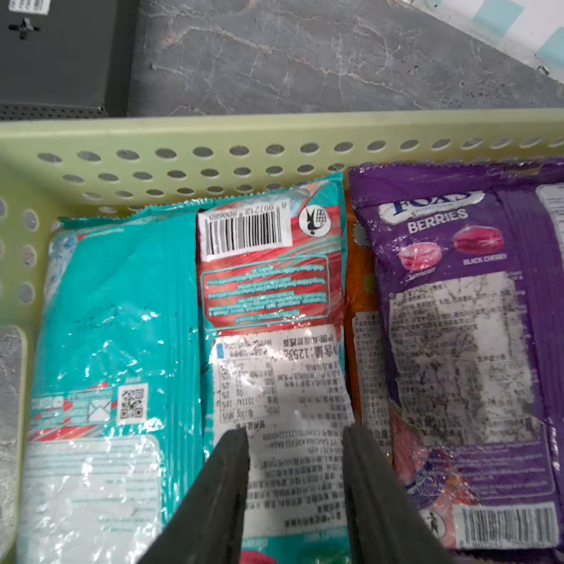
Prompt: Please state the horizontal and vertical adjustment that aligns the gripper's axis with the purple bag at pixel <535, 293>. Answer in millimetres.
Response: Right by 93 millimetres / up by 26 millimetres

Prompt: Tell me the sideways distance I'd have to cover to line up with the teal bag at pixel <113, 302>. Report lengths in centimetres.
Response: Left by 7.0 centimetres

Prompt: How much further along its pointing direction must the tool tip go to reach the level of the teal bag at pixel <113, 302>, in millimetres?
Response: 40 millimetres

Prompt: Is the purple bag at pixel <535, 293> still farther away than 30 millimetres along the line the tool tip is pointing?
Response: Yes

